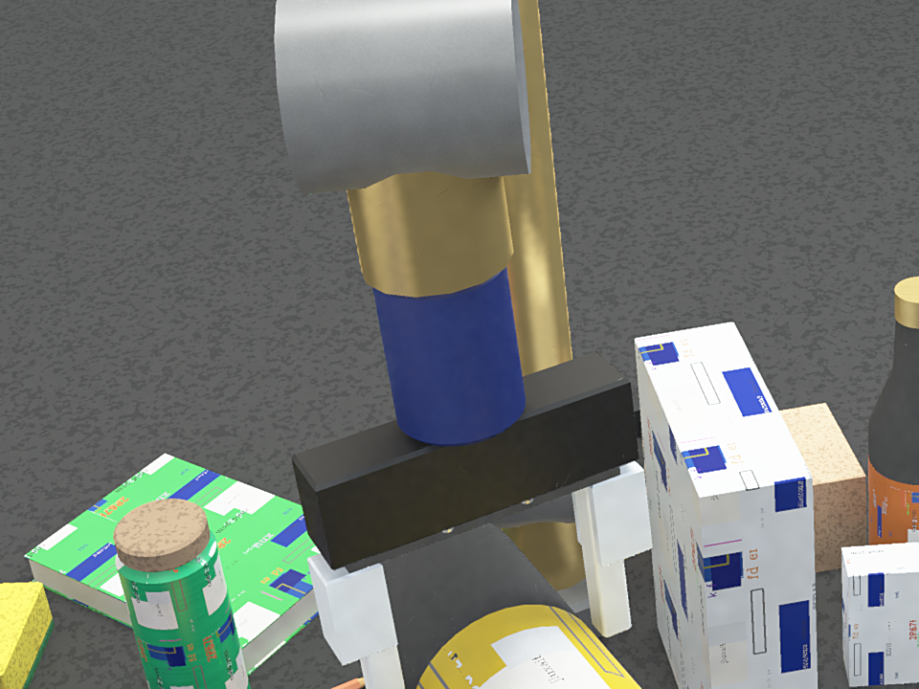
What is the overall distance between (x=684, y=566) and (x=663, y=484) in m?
0.052

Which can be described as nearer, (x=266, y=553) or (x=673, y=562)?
(x=673, y=562)

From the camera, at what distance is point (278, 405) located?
1471mm

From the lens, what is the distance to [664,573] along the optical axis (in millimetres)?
1114

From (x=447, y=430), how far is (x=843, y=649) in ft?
1.755

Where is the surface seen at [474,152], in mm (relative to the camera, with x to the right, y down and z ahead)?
(5, -64, 621)

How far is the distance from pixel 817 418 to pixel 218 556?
0.411 meters

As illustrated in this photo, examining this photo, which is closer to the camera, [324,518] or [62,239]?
[324,518]

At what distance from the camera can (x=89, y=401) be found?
1509 millimetres

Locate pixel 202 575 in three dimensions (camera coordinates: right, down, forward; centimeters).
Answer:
(-15.2, 13.6, 109.5)

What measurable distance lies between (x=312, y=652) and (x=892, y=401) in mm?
406

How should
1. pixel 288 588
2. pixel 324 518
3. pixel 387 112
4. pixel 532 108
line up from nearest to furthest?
1. pixel 387 112
2. pixel 324 518
3. pixel 532 108
4. pixel 288 588

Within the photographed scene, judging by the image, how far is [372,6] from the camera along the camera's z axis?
2.023ft

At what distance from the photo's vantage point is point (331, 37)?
61.2 cm

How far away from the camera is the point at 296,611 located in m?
1.223

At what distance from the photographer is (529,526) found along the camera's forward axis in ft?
3.781

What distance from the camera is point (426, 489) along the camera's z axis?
2.290ft
